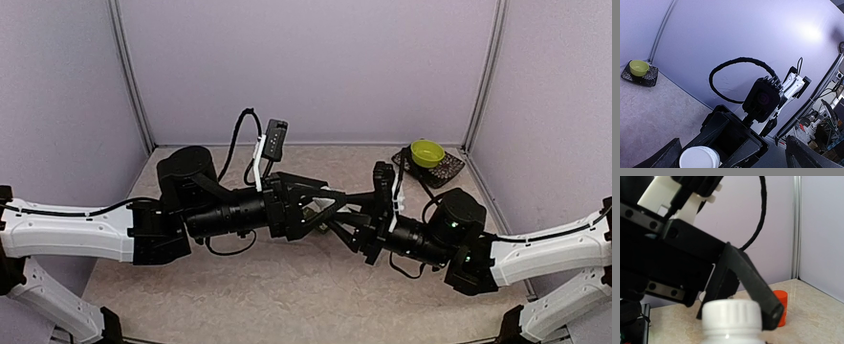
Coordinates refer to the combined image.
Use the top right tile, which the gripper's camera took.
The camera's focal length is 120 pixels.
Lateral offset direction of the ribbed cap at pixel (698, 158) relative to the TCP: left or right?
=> left
